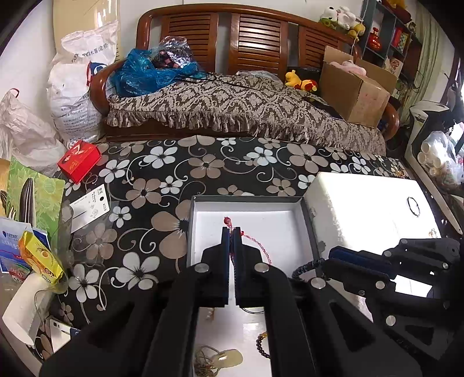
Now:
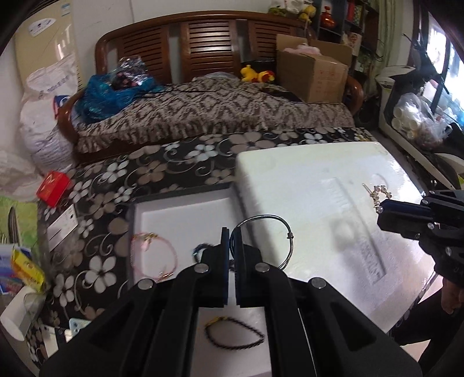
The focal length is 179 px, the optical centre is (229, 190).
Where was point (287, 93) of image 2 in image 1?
[329, 108]
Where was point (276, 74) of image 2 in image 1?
[318, 86]
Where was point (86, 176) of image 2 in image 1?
[123, 155]
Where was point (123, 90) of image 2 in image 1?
[164, 70]
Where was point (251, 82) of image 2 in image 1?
[294, 88]
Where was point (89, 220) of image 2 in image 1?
[125, 208]
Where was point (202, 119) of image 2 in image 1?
[247, 116]
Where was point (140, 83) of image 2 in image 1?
[182, 66]
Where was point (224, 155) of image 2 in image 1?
[284, 163]
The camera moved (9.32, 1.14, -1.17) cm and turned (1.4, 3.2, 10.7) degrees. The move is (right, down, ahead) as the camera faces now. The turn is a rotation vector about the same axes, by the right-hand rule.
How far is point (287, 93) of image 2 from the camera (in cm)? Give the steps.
Same point in image 1: (329, 108)
Lens distortion: too large to triangulate
Depth by eye: about 89.4 cm
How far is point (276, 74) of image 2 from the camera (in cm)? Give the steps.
Same point in image 1: (318, 86)
Lens distortion: too large to triangulate
Depth by eye: about 102.1 cm
